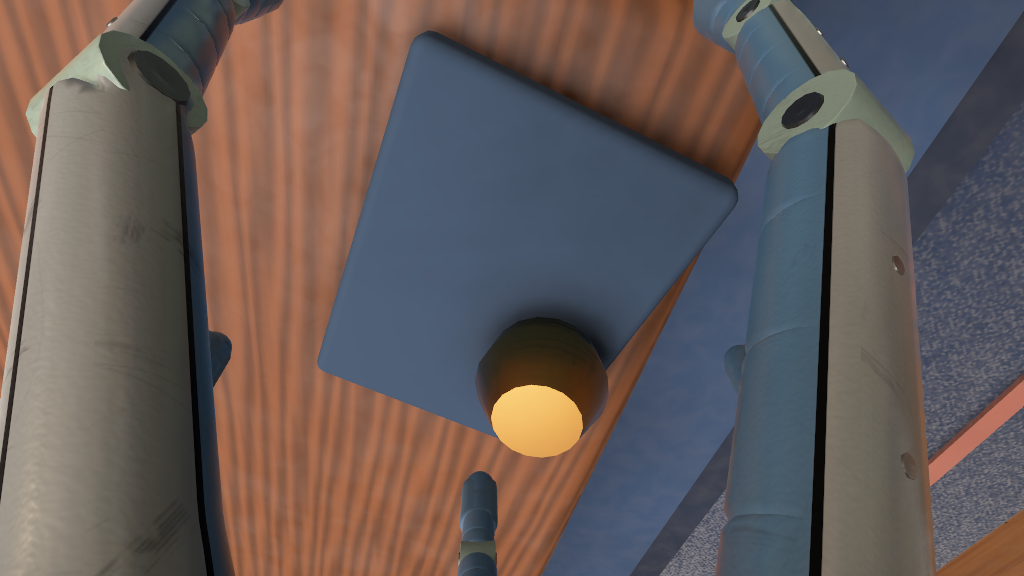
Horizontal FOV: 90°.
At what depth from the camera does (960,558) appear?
1133 millimetres

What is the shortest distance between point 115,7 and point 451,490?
1.361 ft

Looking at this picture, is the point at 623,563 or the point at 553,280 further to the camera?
the point at 623,563

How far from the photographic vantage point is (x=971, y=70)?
0.588m

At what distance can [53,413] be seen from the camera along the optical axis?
1.52 inches

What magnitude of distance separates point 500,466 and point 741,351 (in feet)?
0.989

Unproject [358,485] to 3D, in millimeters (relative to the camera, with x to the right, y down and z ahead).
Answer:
(-144, 185, 481)

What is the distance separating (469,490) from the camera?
0.209 meters

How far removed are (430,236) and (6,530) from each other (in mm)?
259

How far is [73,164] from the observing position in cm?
5.1

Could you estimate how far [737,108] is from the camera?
25.8 cm

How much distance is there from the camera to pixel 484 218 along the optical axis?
0.279 meters

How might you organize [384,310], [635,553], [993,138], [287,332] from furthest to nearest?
[635,553], [993,138], [287,332], [384,310]

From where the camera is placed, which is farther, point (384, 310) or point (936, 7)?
point (936, 7)

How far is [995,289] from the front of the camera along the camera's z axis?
75.0 centimetres

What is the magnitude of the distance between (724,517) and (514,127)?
1.149m

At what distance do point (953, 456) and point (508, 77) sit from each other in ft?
3.721

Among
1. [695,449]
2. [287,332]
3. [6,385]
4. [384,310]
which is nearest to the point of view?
[6,385]

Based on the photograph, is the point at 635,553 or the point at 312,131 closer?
the point at 312,131

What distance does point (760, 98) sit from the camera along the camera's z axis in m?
0.083

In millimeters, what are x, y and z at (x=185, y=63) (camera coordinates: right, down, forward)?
(-46, -31, 72)

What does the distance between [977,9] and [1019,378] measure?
2.006ft

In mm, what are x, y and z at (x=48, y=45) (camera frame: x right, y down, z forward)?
(-251, -132, 279)
